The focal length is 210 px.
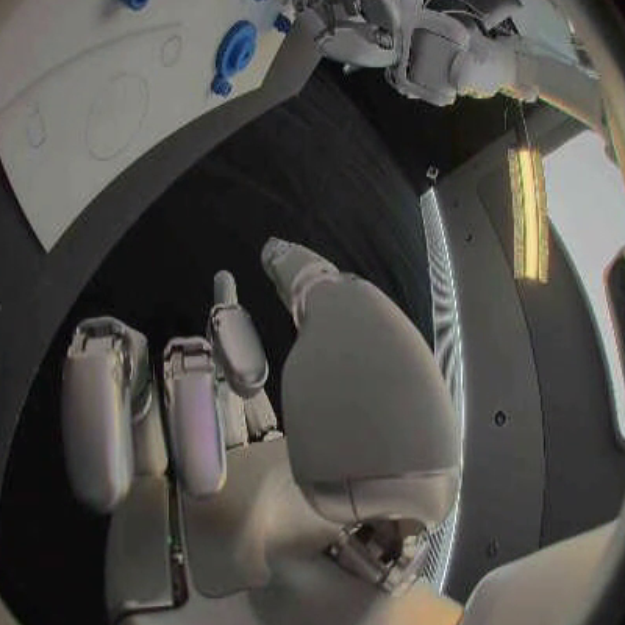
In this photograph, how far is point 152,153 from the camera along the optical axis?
0.174 meters

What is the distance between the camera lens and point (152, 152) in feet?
0.566

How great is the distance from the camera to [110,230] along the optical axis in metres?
0.165

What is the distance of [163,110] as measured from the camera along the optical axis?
5.33 inches

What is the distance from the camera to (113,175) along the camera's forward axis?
12.2cm

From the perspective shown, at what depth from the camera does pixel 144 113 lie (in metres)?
0.115
